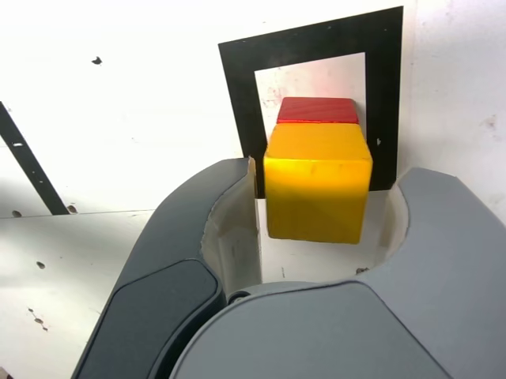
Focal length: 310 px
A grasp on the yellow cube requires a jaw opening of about 3.9 centimetres.
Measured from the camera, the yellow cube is 11.3 centimetres away.
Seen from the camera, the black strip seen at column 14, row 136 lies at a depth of 23.7 centimetres.
